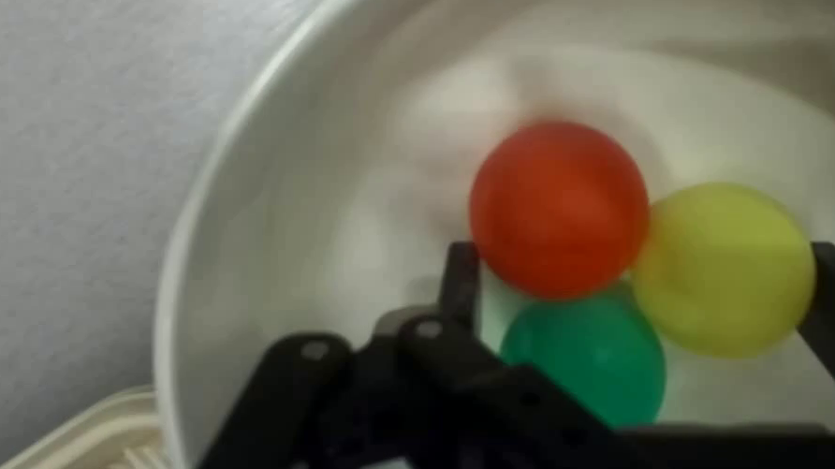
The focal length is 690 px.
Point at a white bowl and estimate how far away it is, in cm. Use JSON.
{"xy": [787, 10], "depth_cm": 13.5}
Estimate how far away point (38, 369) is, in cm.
20.1
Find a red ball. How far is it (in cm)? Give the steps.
Location: (559, 195)
Opposite edges: (480, 170), (639, 250)
Span in pixels = √((639 - 480)² + (250 - 170)²) = 178 px
Real span ≈ 4.1 cm
Distance = focal length · real span / span in pixels = 690 · 4.1 / 178 = 15.9 cm
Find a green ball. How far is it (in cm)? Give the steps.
Location: (588, 340)
Opposite edges: (535, 303), (665, 383)
Span in pixels = √((665 - 535)² + (383 - 303)²) = 153 px
Real span ≈ 3.8 cm
Distance = focal length · real span / span in pixels = 690 · 3.8 / 153 = 17.1 cm
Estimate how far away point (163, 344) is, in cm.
11.2
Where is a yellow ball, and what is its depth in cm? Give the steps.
Location: (725, 265)
Opposite edges: (644, 244), (811, 298)
Span in pixels = √((811 - 644)² + (298 - 244)²) = 176 px
Real span ≈ 3.8 cm
Distance = focal length · real span / span in pixels = 690 · 3.8 / 176 = 14.9 cm
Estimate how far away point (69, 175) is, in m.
0.182
